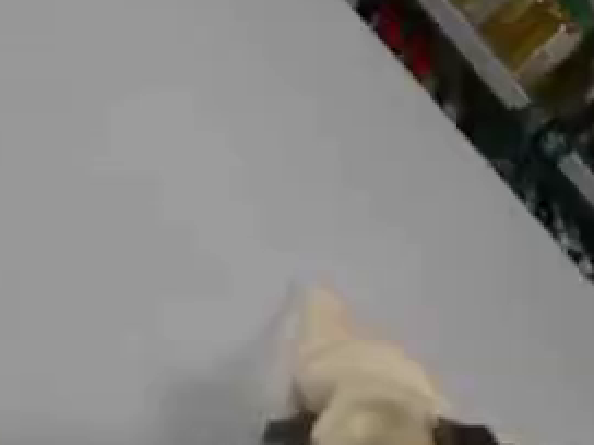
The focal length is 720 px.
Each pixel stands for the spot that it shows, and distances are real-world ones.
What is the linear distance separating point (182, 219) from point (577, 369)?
1.097 feet

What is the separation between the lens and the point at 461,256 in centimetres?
42.3

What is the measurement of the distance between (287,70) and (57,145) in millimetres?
185

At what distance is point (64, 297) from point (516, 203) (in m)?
0.46

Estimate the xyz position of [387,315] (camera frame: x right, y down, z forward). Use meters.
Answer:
(0.040, 0.041, 0.314)

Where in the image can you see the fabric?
(357, 424)

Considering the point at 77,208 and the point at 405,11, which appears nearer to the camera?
the point at 77,208

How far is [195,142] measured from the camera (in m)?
0.28

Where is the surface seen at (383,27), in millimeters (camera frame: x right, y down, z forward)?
(157, -353, 1322)

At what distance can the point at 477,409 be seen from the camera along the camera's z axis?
32.9cm

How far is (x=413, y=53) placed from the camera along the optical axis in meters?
1.35

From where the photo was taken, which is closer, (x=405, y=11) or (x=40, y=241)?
(x=40, y=241)

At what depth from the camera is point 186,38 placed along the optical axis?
322 millimetres

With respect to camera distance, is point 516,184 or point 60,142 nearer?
point 60,142

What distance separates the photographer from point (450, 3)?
125.0 cm

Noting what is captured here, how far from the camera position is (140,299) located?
0.21 metres

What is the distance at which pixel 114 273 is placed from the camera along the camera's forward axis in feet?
0.69

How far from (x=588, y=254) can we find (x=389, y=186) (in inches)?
50.86
